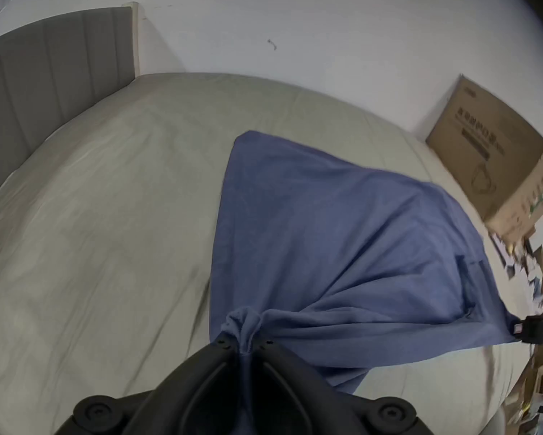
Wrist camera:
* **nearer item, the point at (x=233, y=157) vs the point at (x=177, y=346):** the point at (x=177, y=346)
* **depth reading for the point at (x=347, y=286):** 8 inches
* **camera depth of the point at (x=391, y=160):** 20 inches
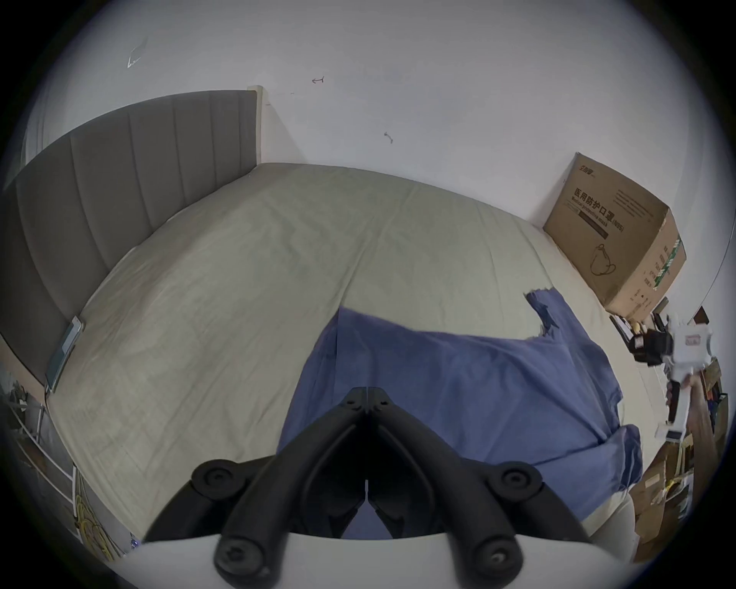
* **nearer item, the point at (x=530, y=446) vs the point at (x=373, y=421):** the point at (x=373, y=421)
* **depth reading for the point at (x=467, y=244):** 20 inches
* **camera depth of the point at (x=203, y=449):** 5 inches
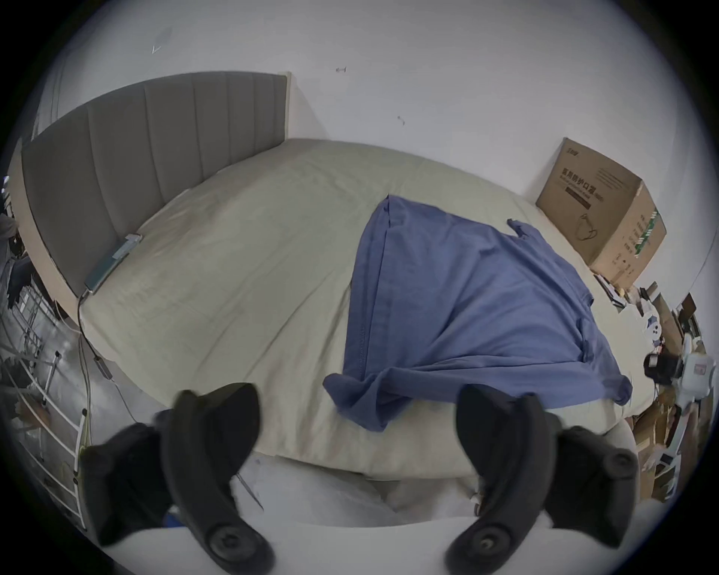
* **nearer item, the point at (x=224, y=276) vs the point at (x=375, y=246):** the point at (x=224, y=276)
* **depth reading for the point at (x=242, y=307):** 9 inches
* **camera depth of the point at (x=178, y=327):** 7 inches
